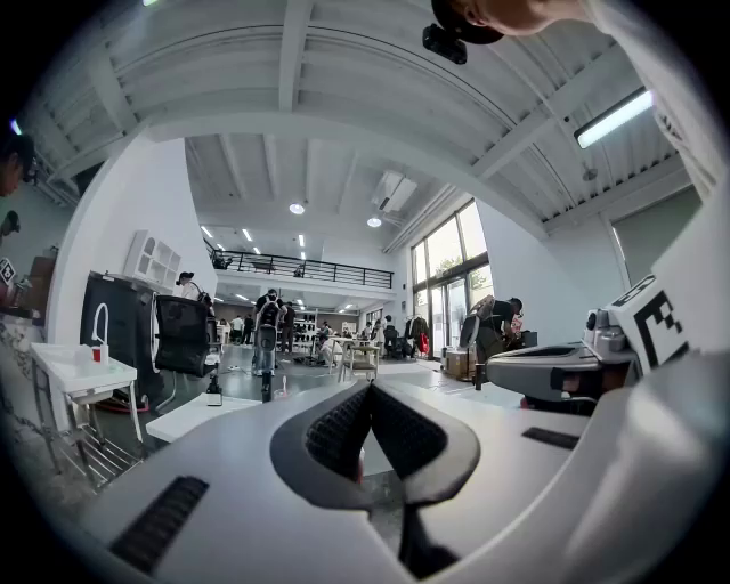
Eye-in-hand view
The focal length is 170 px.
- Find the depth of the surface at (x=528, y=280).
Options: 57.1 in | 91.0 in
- 91.0 in
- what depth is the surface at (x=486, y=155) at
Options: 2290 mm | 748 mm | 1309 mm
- 1309 mm
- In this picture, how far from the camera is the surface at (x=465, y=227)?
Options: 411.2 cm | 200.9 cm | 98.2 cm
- 411.2 cm
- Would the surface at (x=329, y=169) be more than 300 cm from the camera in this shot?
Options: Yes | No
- Yes
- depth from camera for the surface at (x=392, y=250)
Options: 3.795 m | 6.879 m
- 6.879 m
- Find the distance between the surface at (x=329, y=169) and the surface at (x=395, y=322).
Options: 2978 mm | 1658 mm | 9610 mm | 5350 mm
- 5350 mm
